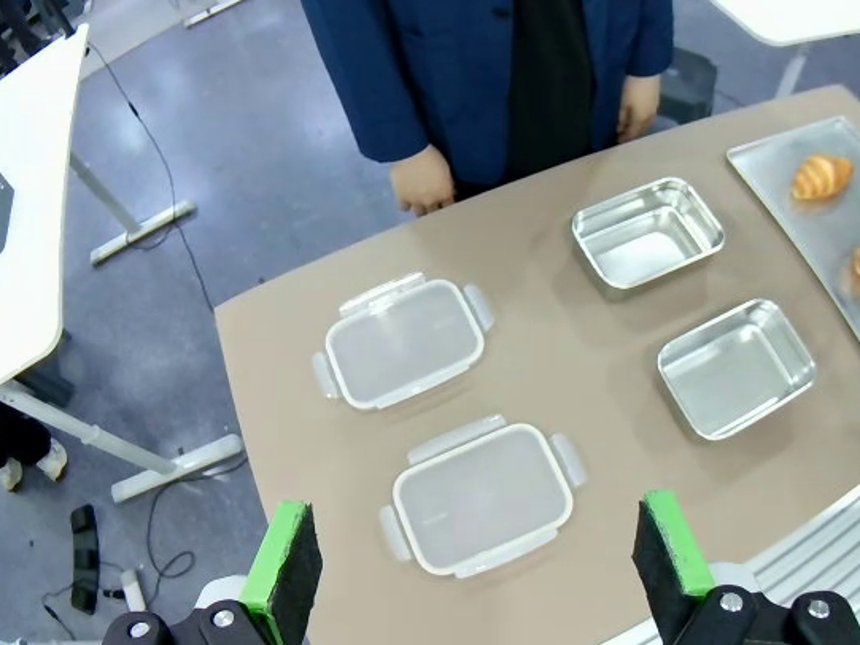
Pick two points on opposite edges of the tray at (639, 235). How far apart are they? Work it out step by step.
Actual span ≈ 12.1 cm
Opposite edges: (628, 193), (667, 273)
Span in pixels = sqrt((667 - 628)^2 + (273 - 193)^2) = 89 px
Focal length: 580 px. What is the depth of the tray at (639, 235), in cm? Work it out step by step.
Depth = focal length * actual span / span in pixels = 580 * 12.1 / 89 = 78.9 cm
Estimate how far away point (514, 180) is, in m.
0.869
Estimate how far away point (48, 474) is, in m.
1.567
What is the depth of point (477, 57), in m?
0.633
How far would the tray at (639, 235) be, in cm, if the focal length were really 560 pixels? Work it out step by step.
Depth = focal length * actual span / span in pixels = 560 * 12.1 / 89 = 76.1 cm
